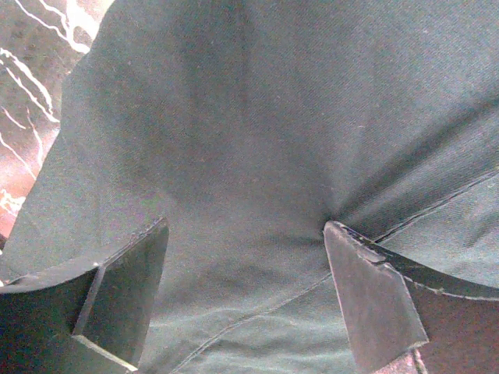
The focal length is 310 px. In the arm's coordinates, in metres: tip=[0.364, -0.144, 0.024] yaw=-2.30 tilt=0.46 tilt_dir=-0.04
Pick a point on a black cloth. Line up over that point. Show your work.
Black cloth: pixel (252, 121)
Spot straight below the gripper: (250, 222)
Error right in the image ≈ 0.000 m
Error up in the image ≈ 0.052 m
Image right, in the arm's axes = (cos(yaw), sin(yaw)) = (cos(-2.30), sin(-2.30)) = (-0.666, -0.746)
Image up, in the arm's axes = (-sin(yaw), cos(yaw)) = (0.746, -0.666)
Move = error right × image right + error up × image up = 0.000 × (-0.666, -0.746) + 0.052 × (0.746, -0.666) = (0.039, -0.035) m
Target = tip + move = (0.364, -0.144) + (0.039, -0.035) = (0.403, -0.179) m
Length of the move = √(0.039² + (-0.035)²) = 0.052 m
Lined up to begin with (within 0.02 m)? 0.052 ≥ 0.02, so no
